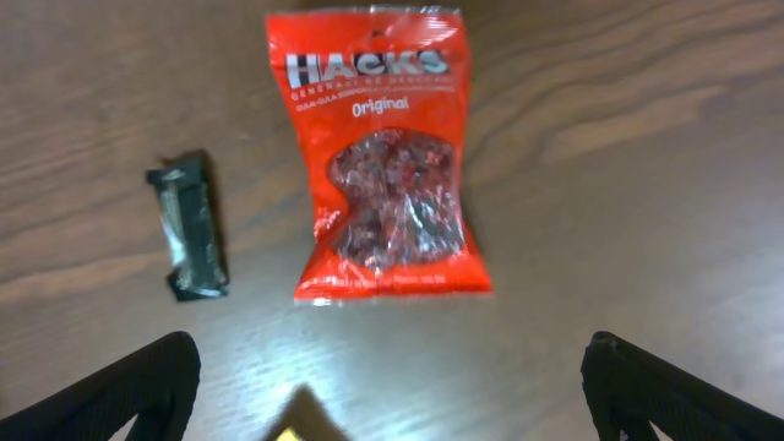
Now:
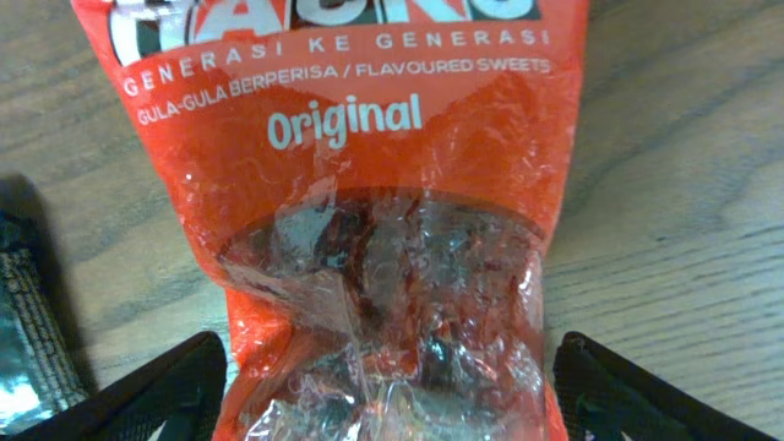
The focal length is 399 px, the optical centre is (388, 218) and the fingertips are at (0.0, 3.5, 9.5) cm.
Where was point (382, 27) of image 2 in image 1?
[391, 75]
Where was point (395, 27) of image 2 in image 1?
[396, 75]
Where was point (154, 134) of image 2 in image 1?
[303, 114]
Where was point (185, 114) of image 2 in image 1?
[318, 105]
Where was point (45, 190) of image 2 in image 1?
[215, 156]
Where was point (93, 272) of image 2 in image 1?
[236, 200]
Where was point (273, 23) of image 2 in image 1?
[351, 73]
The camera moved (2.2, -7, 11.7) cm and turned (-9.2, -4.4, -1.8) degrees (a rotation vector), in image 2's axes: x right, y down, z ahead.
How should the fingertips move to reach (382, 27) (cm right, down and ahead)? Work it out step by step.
In image 1: (391, 75)
Lens distortion: small
Corrected for the turn = (391, 75) rotated by (9.2, 4.4, 1.8) degrees = (429, -3)
Disparity in x = 429 - 382 = 47 px
Pixels from centre = 429 - 388 = 41 px
Depth = (focal length · move right - pixels from centre · move ahead) / disparity = (399 · 2.2 - 41 · 11.7) / 47 = (877.8 - 479.7) / 47 = 398.1 / 47 = 8.5 cm
Right of the camera = (x - centre x) · depth / focal length = (382 - 388) · 8.5 / 399 = -0.1 cm
Down from the camera = (y - centre y) · depth / focal length = (27 - 218) · 8.5 / 399 = -4.1 cm
From the fingertips = (right, down, depth) - fingertips = (-0.1, -4.1, 8.5) - (0.0, 3.5, 9.5) = (-0.1, -7.6, -1.0) cm
If I closed now, would that point be between the fingertips? no
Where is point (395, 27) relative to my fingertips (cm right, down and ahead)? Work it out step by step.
In image 1: (396, 75)
Lens distortion: small, but the parallax is too slight for a reliable depth
Depth by eye ≈ 7.6 cm
Right of the camera = (x - centre x) · depth / focal length = (395 - 388) · 7.6 / 399 = 0.1 cm
Down from the camera = (y - centre y) · depth / focal length = (27 - 218) · 7.6 / 399 = -3.6 cm
From the fingertips = (right, down, depth) - fingertips = (0.1, -3.6, 7.6) - (0.0, 3.5, 9.5) = (0.1, -7.1, -1.9) cm
If I closed now, would that point be between the fingertips? no
